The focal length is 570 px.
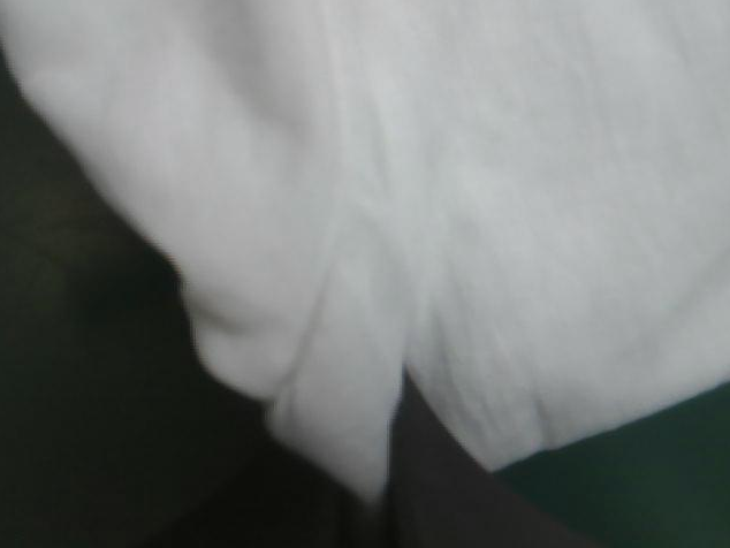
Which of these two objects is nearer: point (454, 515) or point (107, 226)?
point (454, 515)

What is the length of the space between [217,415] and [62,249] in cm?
3.7

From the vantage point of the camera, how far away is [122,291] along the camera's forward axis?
9.1 centimetres

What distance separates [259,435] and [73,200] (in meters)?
0.05

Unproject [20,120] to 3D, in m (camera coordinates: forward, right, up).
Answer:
(0.081, -0.050, 0.022)

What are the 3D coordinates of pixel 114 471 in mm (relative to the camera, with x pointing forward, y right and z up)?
(103, -44, -35)

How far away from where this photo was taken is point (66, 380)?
0.10 m

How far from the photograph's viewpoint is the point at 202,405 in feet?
0.33

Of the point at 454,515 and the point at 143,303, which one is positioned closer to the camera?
the point at 454,515

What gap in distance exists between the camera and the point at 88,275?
0.09m

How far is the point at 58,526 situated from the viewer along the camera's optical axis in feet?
0.35

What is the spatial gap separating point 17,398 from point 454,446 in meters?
0.07

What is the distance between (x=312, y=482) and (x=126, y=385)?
42mm

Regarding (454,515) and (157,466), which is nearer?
(454,515)

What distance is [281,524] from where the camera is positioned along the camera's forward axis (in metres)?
0.06

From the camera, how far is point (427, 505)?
0.07 meters

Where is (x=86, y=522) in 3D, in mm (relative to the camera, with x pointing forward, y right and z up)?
(107, -51, -45)

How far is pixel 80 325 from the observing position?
0.303 feet

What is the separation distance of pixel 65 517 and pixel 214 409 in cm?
3.5

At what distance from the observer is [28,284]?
0.09 metres
